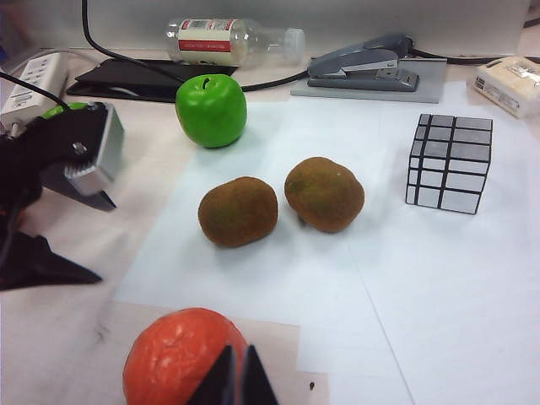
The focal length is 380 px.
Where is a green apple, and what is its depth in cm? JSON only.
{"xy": [211, 100], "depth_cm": 40.5}
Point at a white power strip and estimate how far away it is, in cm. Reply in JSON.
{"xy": [45, 72], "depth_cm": 59.5}
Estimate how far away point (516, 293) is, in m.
0.28
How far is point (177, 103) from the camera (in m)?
0.42
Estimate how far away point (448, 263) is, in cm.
30.0
